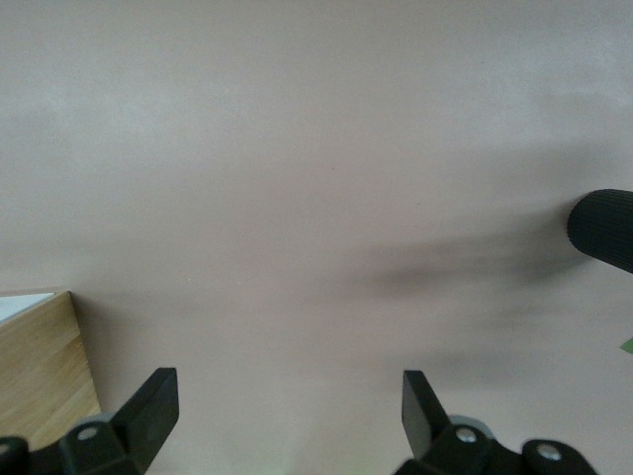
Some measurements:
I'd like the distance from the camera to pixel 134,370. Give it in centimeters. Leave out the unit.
62.8
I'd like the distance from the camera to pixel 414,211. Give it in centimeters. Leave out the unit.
54.7
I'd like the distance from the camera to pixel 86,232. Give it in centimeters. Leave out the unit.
57.1
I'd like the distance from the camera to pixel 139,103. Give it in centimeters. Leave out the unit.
52.4
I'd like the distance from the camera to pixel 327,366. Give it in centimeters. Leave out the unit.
61.3
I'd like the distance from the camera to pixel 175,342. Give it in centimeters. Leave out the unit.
61.2
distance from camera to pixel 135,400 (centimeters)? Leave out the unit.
12.7
